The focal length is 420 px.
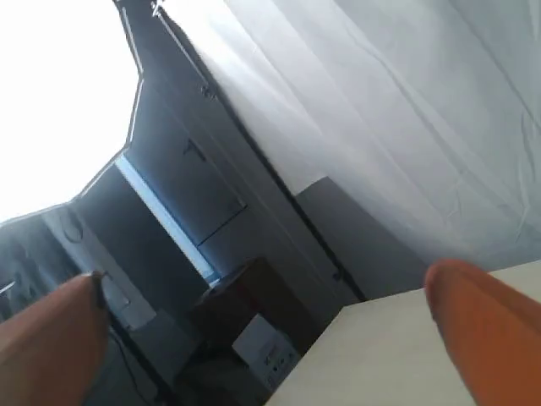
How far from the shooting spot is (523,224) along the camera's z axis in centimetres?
80.3

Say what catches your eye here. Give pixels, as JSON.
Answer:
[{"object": "white curtain", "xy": [406, 128]}]

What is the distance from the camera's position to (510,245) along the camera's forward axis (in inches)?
33.16

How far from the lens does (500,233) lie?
84.6cm
